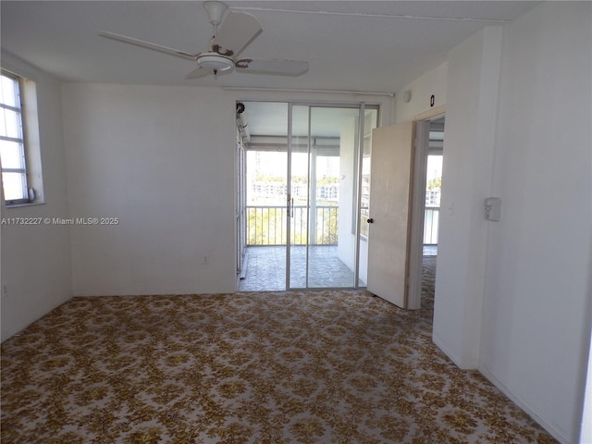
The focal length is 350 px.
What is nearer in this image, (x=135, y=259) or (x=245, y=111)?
(x=135, y=259)

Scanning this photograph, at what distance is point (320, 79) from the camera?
3.83 m

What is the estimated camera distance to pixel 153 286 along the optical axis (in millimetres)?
4461

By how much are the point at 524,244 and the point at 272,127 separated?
4876 millimetres

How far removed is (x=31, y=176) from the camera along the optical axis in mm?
3682

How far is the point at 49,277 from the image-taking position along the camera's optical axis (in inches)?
151

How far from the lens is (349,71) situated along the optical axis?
356cm

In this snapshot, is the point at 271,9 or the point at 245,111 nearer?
the point at 271,9

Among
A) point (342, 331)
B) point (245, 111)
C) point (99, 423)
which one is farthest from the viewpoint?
point (245, 111)

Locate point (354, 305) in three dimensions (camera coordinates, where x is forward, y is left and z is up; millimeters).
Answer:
(4125, -700, -997)

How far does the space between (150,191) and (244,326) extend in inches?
82.7

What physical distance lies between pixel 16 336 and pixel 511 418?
13.4 feet

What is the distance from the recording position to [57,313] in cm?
380

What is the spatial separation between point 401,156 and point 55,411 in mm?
3739

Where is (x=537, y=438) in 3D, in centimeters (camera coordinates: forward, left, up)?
(201, -140, -126)

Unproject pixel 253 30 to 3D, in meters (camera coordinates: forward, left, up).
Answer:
(1.87, 0.23, 1.03)

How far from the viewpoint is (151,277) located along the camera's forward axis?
4.45 metres

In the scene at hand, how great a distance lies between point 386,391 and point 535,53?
2443 mm

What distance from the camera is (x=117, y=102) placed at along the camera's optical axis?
13.7 ft

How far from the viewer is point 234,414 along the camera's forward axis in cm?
219

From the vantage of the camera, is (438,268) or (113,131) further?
(113,131)

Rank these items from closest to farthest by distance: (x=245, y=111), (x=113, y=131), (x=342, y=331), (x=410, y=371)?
(x=410, y=371) → (x=342, y=331) → (x=113, y=131) → (x=245, y=111)

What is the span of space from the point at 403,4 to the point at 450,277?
2.06 m
